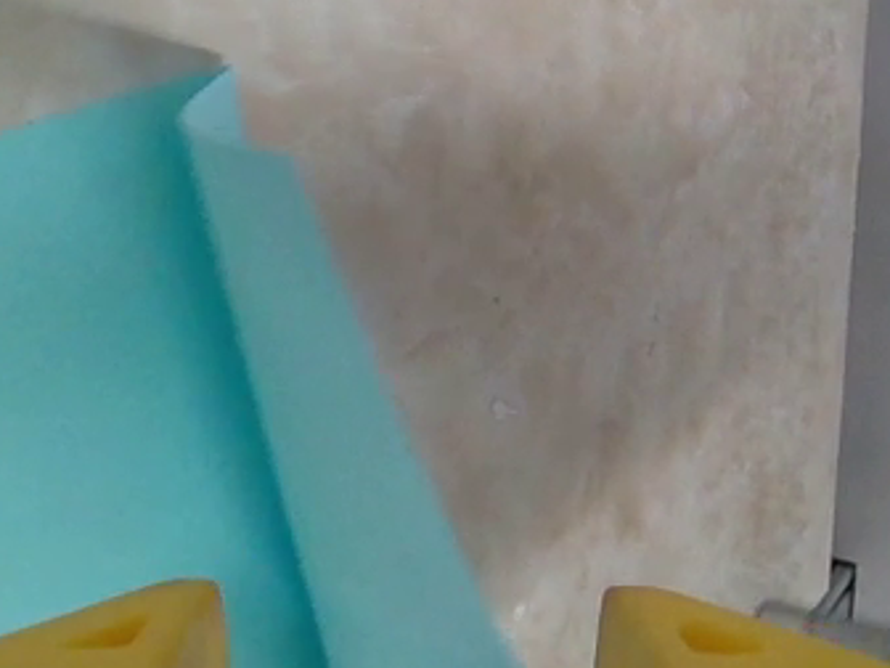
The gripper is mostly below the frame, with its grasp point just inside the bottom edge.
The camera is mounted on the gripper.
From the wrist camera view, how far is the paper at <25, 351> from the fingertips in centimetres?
11.2 cm.

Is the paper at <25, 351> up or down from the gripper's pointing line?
Down.

